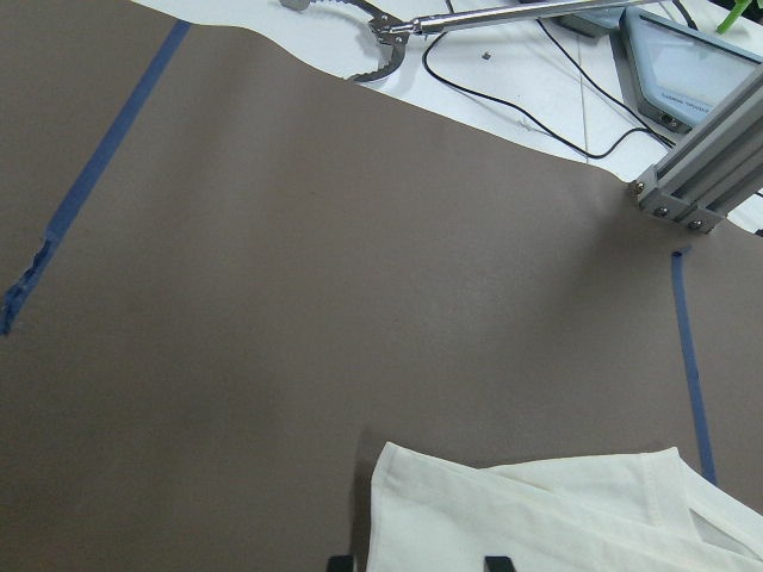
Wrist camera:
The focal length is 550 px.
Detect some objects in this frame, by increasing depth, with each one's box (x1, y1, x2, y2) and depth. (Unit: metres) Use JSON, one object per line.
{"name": "white cloth", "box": [368, 443, 763, 572], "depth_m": 0.307}
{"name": "metal grabber tool", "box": [280, 0, 659, 82], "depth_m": 0.602}
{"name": "grey electronic device", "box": [557, 8, 624, 38], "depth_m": 0.759}
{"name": "grey electronic device", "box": [620, 7, 763, 132], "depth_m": 0.764}

